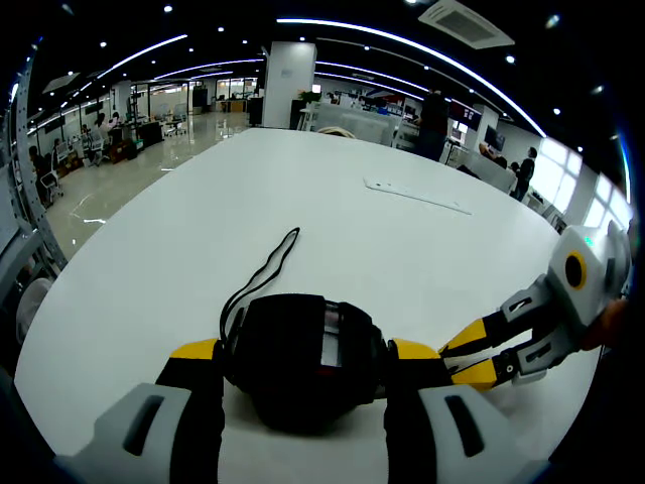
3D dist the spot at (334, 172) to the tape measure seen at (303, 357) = 44.7 cm.
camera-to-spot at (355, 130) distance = 106.1 cm.
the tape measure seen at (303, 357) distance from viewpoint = 7.2 cm.
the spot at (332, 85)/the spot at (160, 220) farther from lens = The spot at (332, 85).
